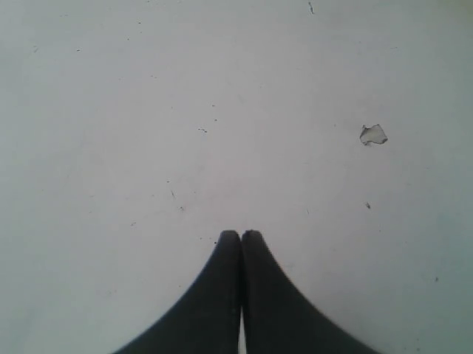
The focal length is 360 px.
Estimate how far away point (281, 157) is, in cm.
28.0
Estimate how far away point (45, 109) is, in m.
0.345
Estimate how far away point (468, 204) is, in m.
0.239
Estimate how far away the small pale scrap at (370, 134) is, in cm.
27.4
